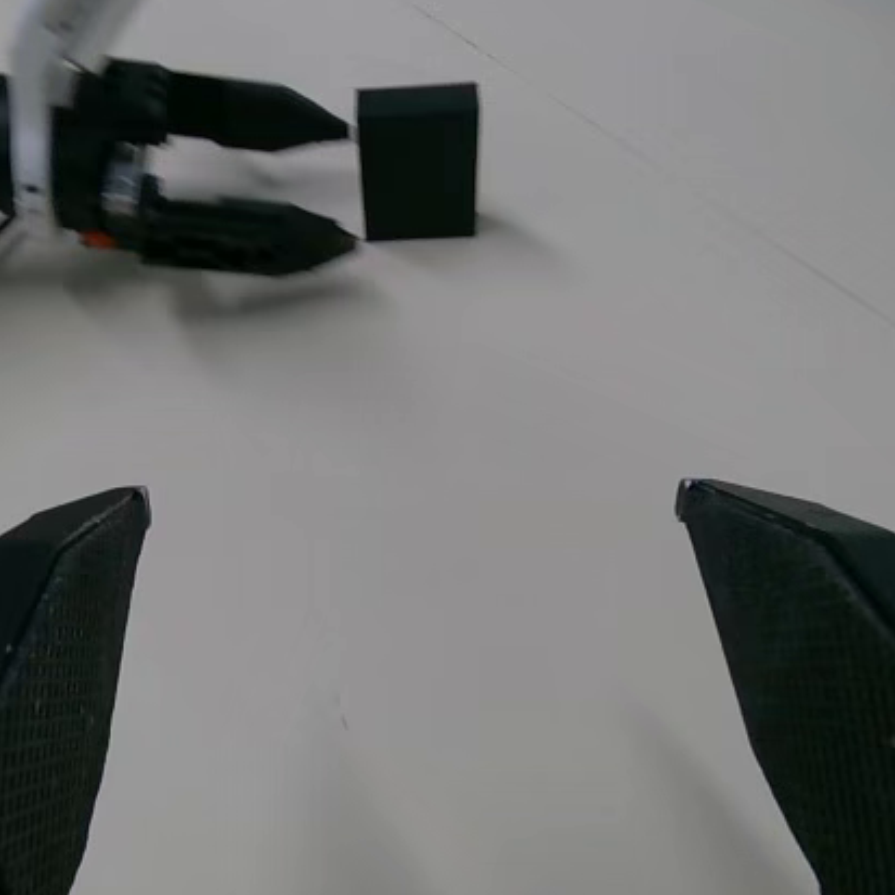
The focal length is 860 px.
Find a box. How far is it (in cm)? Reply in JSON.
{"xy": [417, 163], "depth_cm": 31.2}
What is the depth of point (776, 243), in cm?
30.9
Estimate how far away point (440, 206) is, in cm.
32.3
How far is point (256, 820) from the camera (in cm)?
18.8
